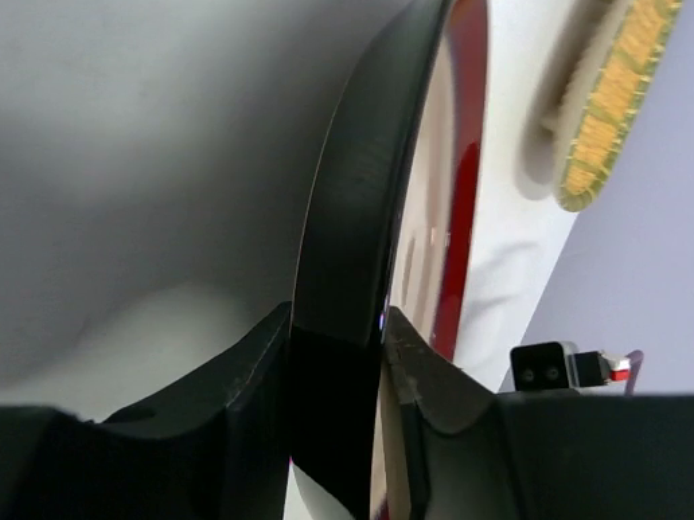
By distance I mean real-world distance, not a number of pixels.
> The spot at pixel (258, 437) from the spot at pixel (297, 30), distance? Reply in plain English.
The distance is about 0.116 m.
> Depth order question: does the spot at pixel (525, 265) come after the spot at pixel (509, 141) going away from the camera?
Yes.
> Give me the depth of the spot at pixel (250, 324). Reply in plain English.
Close to 0.194 m.
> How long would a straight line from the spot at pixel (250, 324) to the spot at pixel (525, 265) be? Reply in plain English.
Straight line: 0.354 m.
